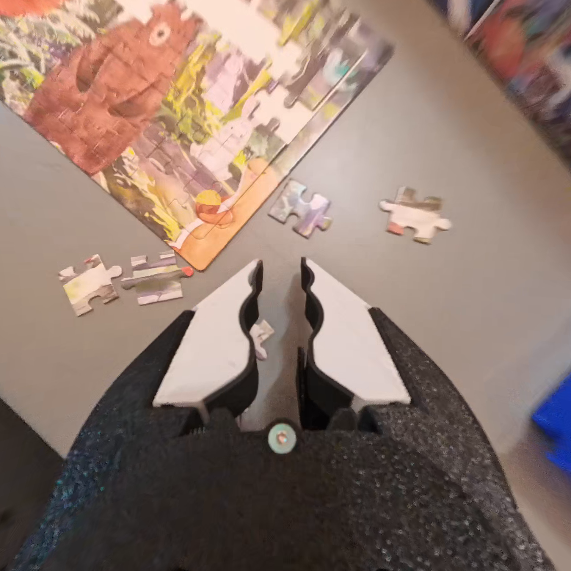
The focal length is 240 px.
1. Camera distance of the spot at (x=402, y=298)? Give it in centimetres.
16.9 cm.
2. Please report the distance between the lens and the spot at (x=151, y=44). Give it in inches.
6.9 in.
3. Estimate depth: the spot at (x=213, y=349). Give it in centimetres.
7.7 cm.
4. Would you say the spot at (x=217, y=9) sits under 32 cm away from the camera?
Yes.
